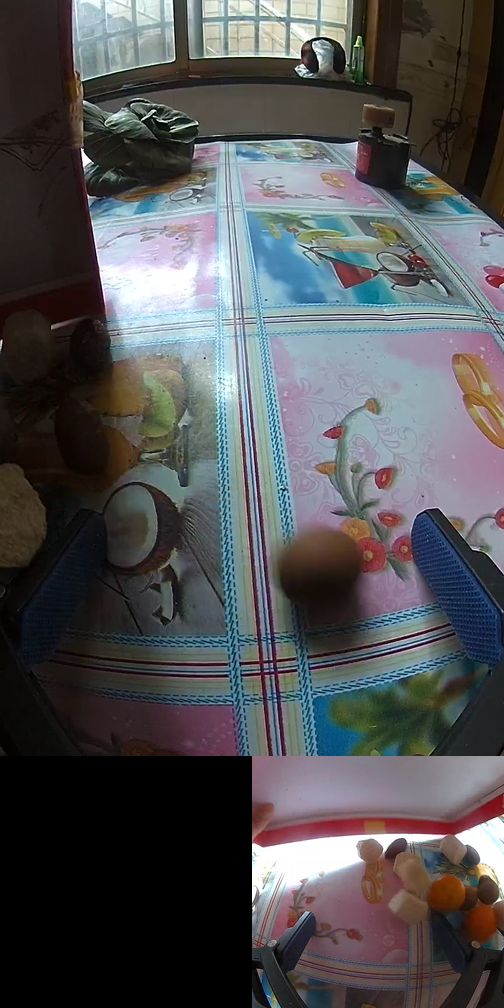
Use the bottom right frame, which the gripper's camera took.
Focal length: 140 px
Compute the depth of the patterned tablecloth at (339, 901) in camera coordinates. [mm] Estimated at 123 mm.
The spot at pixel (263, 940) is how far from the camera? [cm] The depth is 9.3 cm.
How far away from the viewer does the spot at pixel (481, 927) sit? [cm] I'd estimate 8.4 cm.
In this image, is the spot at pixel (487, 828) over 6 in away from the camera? yes
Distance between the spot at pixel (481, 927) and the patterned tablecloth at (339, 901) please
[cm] roughly 12.4 cm
